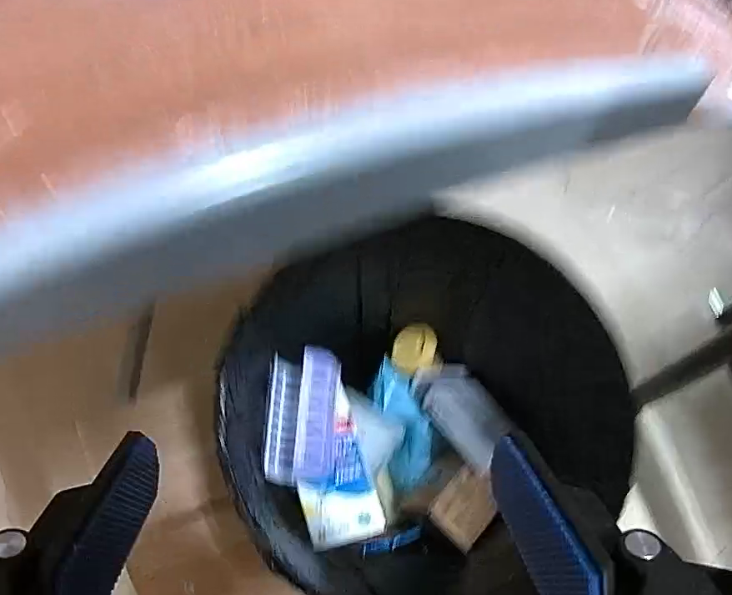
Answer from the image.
Point (x=266, y=161) is at a depth of 11.2 centimeters.
The distance from the camera to point (x=465, y=332) is 39.0 centimeters.
In this image, the depth of point (x=113, y=32) is roughly 15.6 centimeters.
Taking depth into account, point (x=465, y=332) and point (x=266, y=161) are 30.1 centimeters apart.
The depth at point (x=127, y=498) is 8.9 centimeters.
